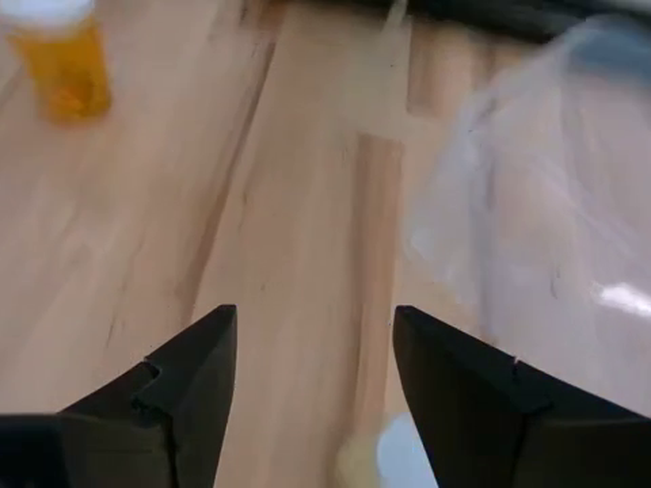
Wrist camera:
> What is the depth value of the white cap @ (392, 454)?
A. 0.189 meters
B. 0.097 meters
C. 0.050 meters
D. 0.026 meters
A. 0.189 meters
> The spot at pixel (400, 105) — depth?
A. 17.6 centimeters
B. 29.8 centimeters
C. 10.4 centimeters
B. 29.8 centimeters
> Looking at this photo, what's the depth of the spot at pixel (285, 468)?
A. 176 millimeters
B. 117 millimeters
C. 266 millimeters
A. 176 millimeters
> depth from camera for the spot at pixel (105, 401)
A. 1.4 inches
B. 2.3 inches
B. 2.3 inches
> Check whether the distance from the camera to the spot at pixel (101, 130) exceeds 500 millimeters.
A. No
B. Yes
A. No
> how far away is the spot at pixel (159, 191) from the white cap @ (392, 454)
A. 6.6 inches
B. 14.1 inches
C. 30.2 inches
A. 6.6 inches
